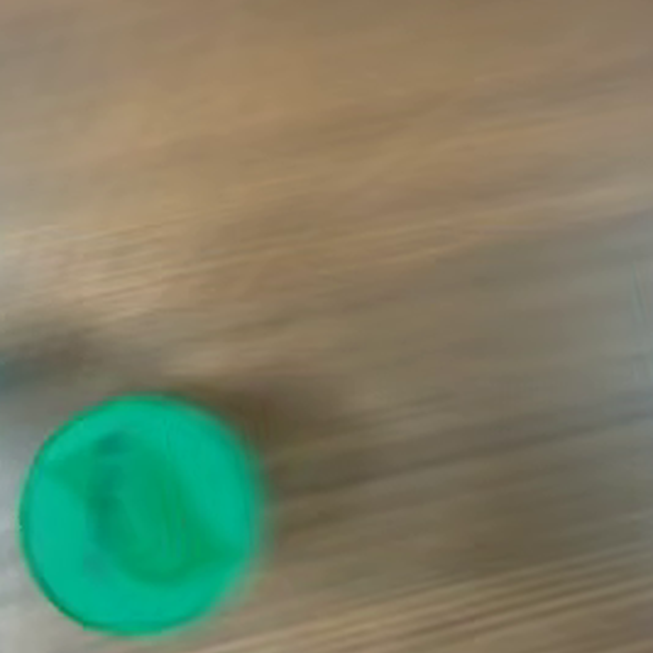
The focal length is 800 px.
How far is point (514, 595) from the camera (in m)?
0.303
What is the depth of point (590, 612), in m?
0.306
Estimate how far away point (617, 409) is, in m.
0.308
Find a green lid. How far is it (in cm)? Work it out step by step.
Pixel: (140, 509)
Edge pixels: (20, 516), (260, 516)
Size in the image = 260 - 20 = 240 px
Real size ~ 6.2 cm
Depth = focal length * real size / size in the image = 800 * 6.2 / 240 = 20.7 cm
